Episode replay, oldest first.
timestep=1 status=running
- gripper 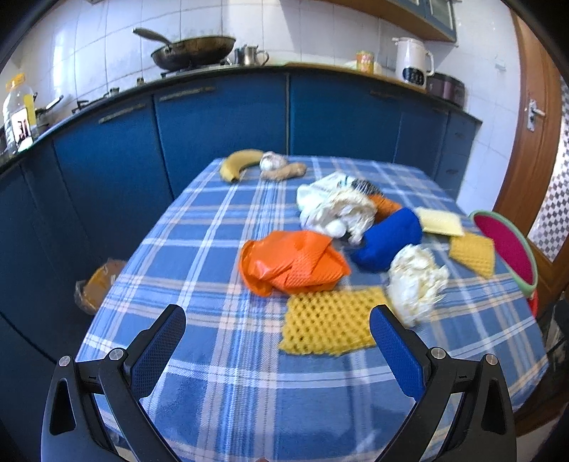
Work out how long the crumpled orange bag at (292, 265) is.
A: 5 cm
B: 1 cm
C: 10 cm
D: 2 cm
C
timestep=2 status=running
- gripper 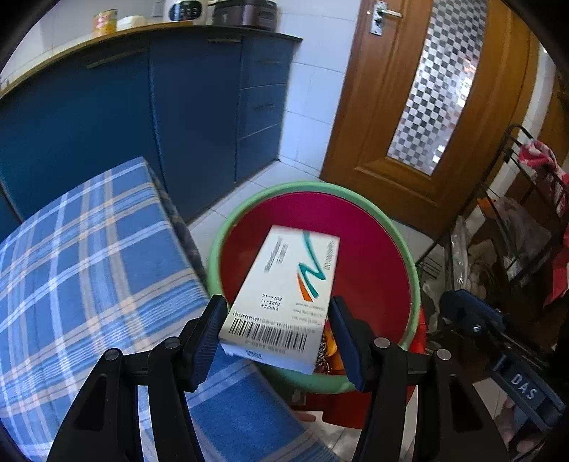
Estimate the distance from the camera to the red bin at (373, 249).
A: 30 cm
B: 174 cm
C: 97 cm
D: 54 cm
A
